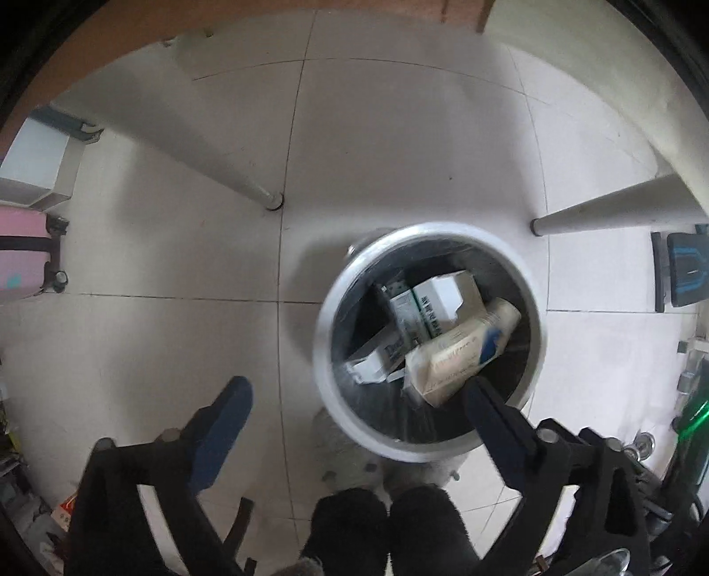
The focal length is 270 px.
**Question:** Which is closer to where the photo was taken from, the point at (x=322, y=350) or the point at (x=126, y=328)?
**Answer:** The point at (x=322, y=350)

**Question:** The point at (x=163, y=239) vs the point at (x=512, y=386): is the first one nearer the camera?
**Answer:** No

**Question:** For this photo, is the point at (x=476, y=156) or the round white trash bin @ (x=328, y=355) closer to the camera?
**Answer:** The round white trash bin @ (x=328, y=355)

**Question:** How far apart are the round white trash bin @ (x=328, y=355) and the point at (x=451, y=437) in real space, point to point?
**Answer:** 15.8cm

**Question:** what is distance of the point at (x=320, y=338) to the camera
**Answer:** 23.4cm

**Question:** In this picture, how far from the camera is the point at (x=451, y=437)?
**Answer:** 25.1cm

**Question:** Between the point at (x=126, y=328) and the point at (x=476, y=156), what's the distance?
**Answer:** 84.3cm

